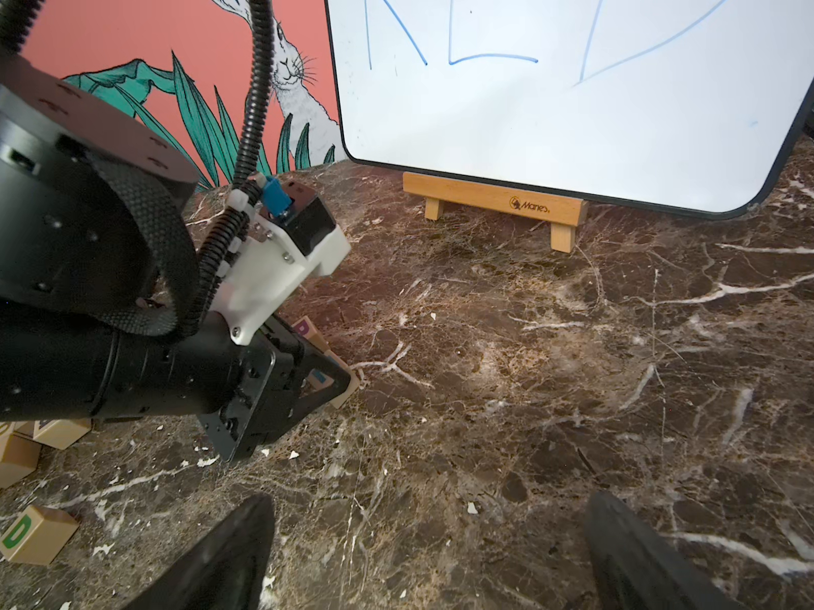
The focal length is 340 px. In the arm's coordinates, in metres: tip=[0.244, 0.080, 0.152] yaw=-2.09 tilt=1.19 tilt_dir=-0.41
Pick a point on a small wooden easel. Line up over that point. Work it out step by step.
Small wooden easel: at (562, 210)
Spot straight below the gripper: (487, 572)
Gap right in the picture ≈ 0.095 m
Gap up in the picture ≈ 0.229 m
Picture right, in the arm's axes = (cos(yaw), sin(yaw)) = (cos(-2.09), sin(-2.09)) = (-0.496, -0.868)
Picture up, in the arm's axes = (-sin(yaw), cos(yaw)) = (0.868, -0.496)
Move = gap right × picture right + gap up × picture up = 0.095 × (-0.496, -0.868) + 0.229 × (0.868, -0.496) = (0.152, -0.196) m
New position = tip + move = (0.244, 0.080) + (0.152, -0.196) = (0.396, -0.116) m
Distance to move = √(0.152² + (-0.196)²) = 0.248 m
Lined up before moving (within 0.02 m)? 0.248 ≥ 0.02, so no
